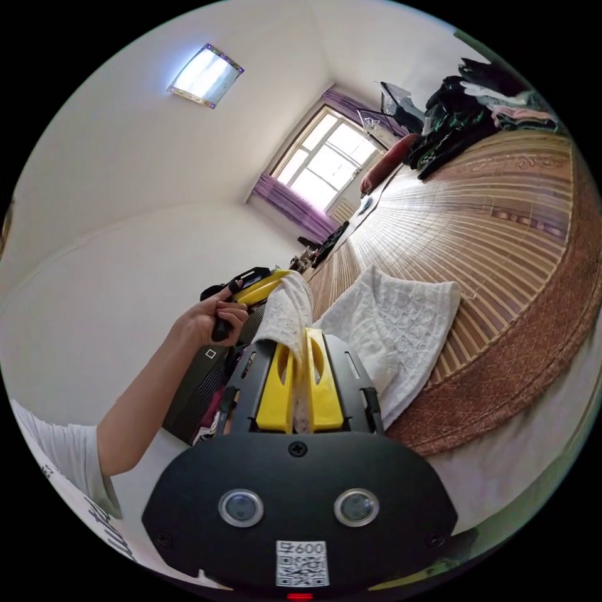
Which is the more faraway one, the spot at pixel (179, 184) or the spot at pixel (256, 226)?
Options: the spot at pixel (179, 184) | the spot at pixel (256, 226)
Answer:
the spot at pixel (256, 226)
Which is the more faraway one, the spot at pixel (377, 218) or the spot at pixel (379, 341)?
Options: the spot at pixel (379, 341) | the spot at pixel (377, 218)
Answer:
the spot at pixel (377, 218)
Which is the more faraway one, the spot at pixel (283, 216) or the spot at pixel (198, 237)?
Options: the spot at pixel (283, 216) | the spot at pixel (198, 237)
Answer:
the spot at pixel (283, 216)
